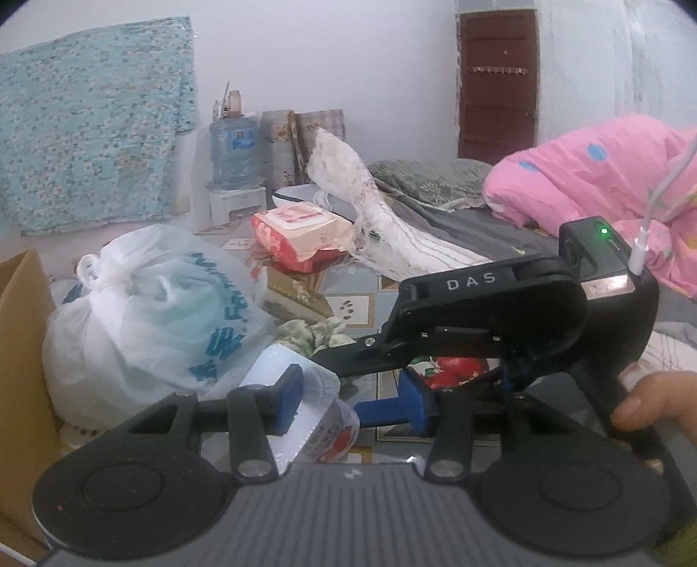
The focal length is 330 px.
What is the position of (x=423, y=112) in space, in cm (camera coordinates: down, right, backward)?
(-154.9, 58.9, -235.0)

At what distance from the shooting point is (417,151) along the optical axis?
2469mm

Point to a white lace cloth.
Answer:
(374, 214)

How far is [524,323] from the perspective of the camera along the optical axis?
4.76 inches

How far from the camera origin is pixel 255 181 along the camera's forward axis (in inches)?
66.19

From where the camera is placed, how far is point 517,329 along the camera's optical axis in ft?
0.40

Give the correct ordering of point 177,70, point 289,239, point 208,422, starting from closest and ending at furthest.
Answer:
point 208,422 → point 289,239 → point 177,70

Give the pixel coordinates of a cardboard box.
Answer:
(21, 349)

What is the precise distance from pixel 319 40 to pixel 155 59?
1.06 metres

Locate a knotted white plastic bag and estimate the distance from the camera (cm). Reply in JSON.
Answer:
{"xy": [152, 314], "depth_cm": 19.5}

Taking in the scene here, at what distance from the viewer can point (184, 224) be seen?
5.593ft

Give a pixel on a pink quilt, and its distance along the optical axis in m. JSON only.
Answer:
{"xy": [610, 174], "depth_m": 0.497}

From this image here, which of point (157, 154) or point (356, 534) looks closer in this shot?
point (356, 534)

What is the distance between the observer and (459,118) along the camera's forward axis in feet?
8.55

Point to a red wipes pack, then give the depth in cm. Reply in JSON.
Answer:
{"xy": [304, 235], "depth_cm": 44.4}

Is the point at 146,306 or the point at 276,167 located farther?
the point at 276,167

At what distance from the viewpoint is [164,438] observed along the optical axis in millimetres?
63

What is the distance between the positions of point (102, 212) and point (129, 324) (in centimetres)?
175.8

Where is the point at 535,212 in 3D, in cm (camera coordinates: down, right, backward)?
(-16.8, 35.7, -54.9)

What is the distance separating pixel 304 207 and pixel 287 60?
67.61 inches

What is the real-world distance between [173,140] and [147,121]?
0.661 ft

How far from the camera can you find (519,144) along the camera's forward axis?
88.82 inches
